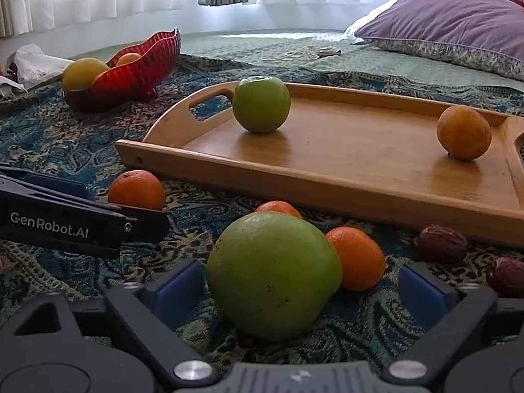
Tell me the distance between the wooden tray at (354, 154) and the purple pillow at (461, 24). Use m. 0.772
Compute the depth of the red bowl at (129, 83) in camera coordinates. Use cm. 46.2
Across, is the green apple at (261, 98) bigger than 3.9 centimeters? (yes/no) yes
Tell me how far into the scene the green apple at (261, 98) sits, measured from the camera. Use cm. 33.6
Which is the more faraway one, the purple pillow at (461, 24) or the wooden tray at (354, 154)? purple pillow
